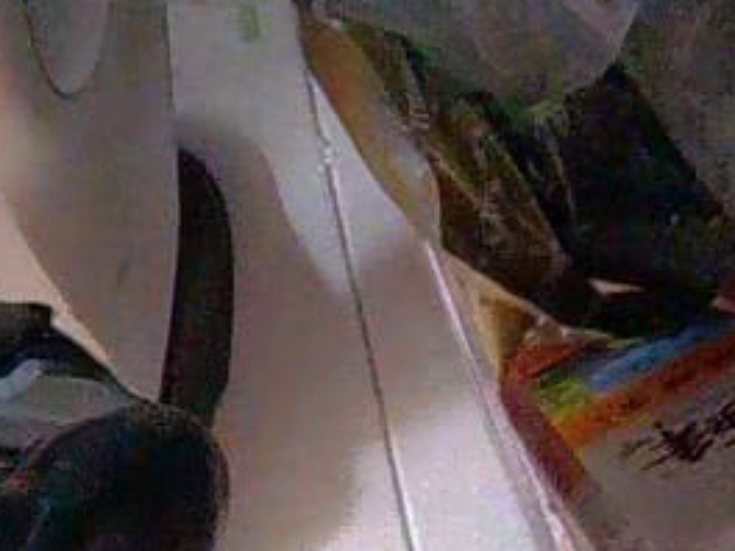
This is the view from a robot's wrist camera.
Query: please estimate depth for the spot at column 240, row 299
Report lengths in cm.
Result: about 59.9 cm
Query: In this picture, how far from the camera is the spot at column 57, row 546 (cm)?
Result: about 7.2 cm
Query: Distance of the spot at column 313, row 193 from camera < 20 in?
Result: no
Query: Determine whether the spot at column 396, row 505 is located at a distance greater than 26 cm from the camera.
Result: yes
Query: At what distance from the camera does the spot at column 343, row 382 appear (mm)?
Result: about 600 mm
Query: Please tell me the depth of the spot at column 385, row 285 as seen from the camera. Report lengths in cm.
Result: about 59.7 cm
